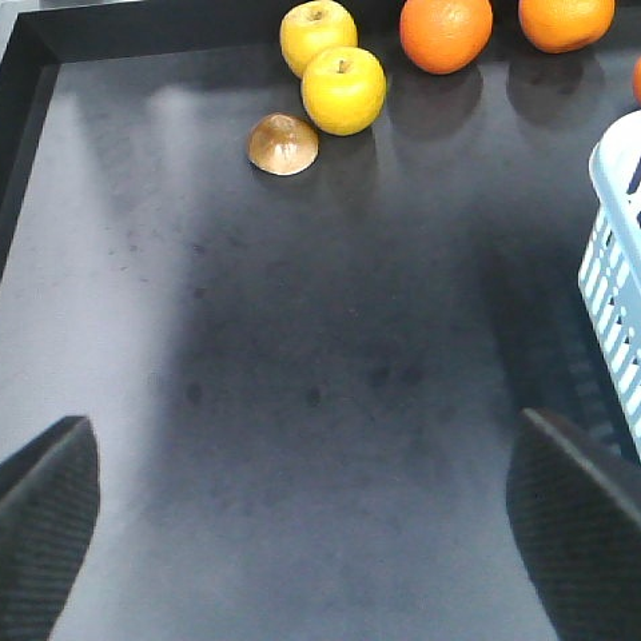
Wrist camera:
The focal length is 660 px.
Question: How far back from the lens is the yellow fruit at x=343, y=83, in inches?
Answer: Around 23.9 inches

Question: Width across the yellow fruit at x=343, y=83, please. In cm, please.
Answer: Around 7.7 centimetres

